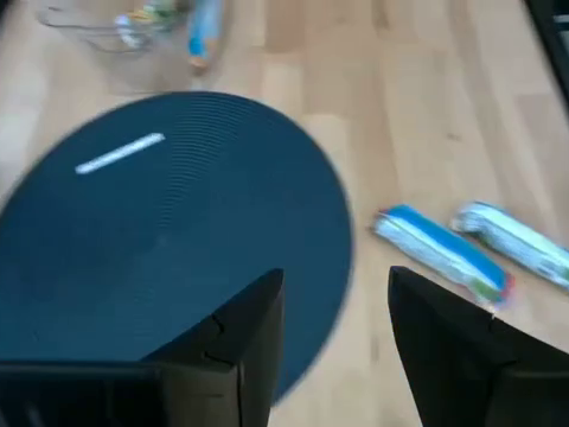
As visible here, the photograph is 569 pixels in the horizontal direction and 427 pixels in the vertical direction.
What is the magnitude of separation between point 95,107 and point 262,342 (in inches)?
19.21

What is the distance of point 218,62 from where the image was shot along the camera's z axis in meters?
0.489

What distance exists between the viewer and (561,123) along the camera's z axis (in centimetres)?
40.6

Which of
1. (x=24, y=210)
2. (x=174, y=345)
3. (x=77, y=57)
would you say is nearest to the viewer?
(x=174, y=345)

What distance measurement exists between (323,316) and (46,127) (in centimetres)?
40.0

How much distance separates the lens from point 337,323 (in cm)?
33.5

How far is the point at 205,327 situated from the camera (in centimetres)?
6.9

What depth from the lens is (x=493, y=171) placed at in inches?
15.26

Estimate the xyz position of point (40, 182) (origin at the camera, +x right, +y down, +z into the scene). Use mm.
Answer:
(-273, -35, 430)

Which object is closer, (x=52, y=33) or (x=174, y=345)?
(x=174, y=345)

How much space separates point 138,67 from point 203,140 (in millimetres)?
156

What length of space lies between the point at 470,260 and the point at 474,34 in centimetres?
31.0

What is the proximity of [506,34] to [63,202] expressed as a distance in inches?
21.92

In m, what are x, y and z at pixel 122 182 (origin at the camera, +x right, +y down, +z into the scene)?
(-0.177, -0.034, 0.420)

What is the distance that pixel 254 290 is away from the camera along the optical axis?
89 millimetres

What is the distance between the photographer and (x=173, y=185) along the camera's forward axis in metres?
0.413

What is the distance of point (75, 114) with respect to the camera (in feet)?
1.555

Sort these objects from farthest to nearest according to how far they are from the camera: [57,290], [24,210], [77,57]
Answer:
[77,57] → [24,210] → [57,290]

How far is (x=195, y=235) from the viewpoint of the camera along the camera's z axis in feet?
1.261

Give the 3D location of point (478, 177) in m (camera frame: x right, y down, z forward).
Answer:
(0.197, -0.037, 0.386)

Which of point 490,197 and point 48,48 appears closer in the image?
point 490,197

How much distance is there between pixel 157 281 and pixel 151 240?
0.045 metres

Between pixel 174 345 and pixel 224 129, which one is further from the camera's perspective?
pixel 224 129
